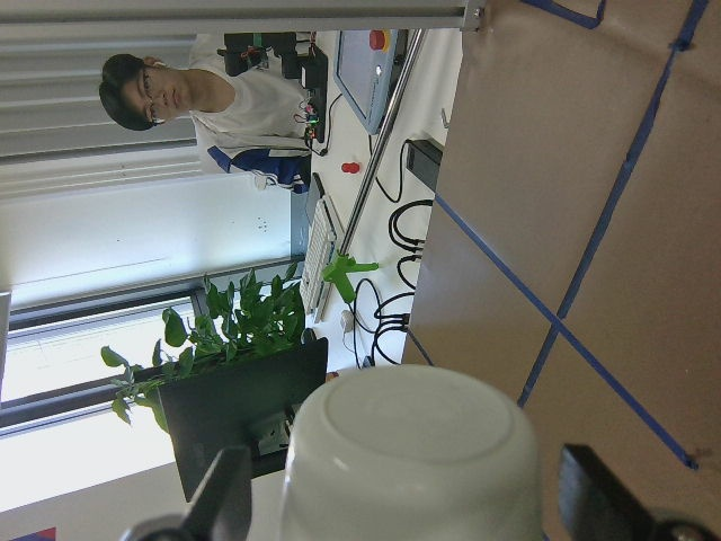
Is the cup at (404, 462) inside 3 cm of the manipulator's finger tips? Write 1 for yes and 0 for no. 0
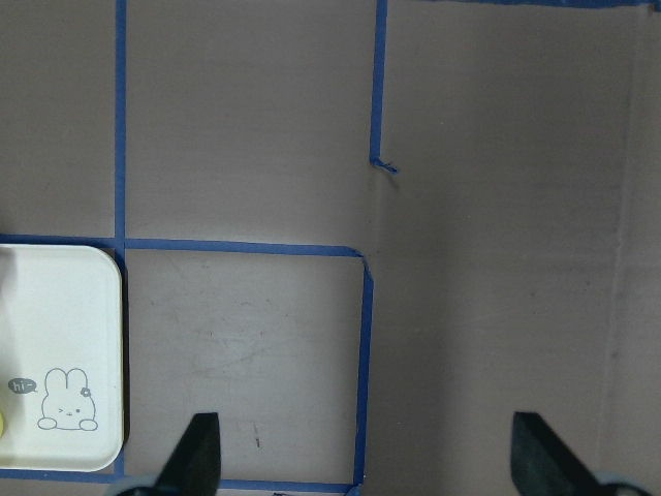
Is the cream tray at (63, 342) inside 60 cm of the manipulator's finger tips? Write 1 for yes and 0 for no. 1
